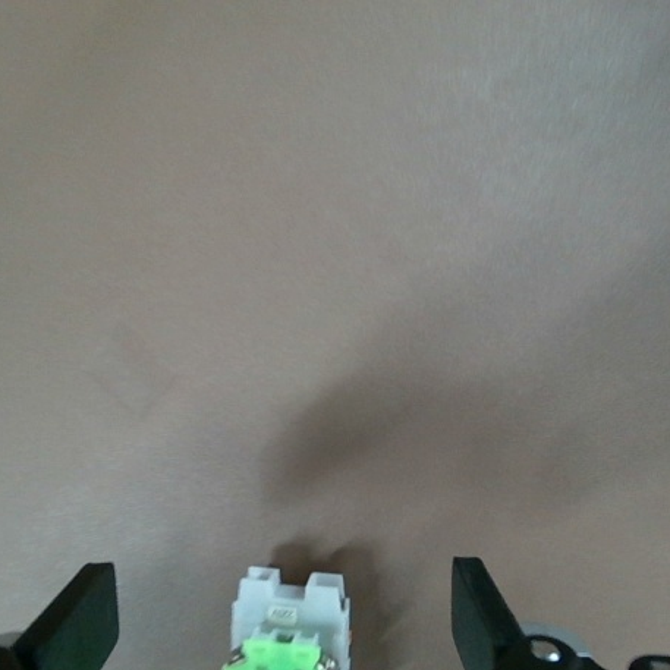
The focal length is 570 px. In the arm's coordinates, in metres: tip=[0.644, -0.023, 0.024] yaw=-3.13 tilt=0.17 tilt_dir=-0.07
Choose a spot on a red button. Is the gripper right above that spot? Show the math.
Red button: at (288, 648)
Where the gripper would land: (310, 532)
Error right in the picture ≈ -0.002 m
Error up in the picture ≈ -0.027 m
Picture right, in the arm's axes = (cos(yaw), sin(yaw)) = (cos(-3.13), sin(-3.13)) = (-1.000, -0.012)
Picture up, in the arm's axes = (-sin(yaw), cos(yaw)) = (0.012, -1.000)
Move = error right × picture right + error up × picture up = -0.002 × (-1.000, -0.012) + (-0.027) × (0.012, -1.000) = (0.002, 0.027) m
Goal = tip + move = (0.644, -0.023) + (0.002, 0.027) = (0.646, 0.004) m
Distance to move = √(0.002² + 0.027²) = 0.027 m
Lined up (within 0.02 m)? 0.027 ≥ 0.02, so no
